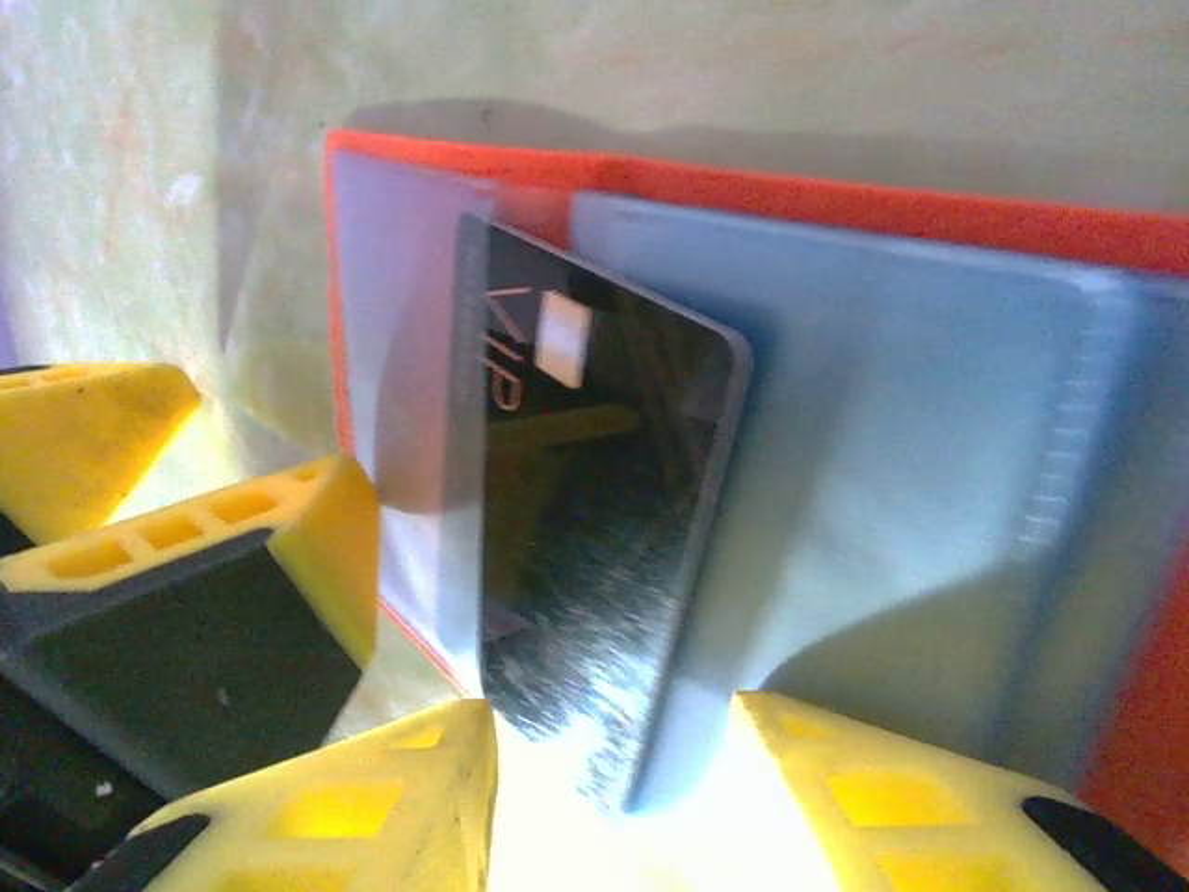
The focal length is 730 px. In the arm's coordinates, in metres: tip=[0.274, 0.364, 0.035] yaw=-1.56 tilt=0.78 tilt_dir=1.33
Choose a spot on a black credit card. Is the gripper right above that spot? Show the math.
Black credit card: pixel (580, 530)
Going straight down, the gripper lands at: (684, 682)
Gap right in the image ≈ -0.018 m
Gap up in the image ≈ 0.019 m
Image right, in the arm's axes = (cos(yaw), sin(yaw)) = (cos(-1.56), sin(-1.56)) = (0.011, -1.000)
Image up, in the arm's axes = (-sin(yaw), cos(yaw)) = (1.000, 0.011)
Move = gap right × image right + gap up × image up = -0.018 × (0.011, -1.000) + 0.019 × (1.000, 0.011) = (0.019, 0.018) m
Target = tip + move = (0.274, 0.364) + (0.019, 0.018) = (0.293, 0.382) m
Length of the move = √(0.019² + 0.018²) = 0.026 m
Lined up (within 0.02 m)? 0.026 ≥ 0.02, so no
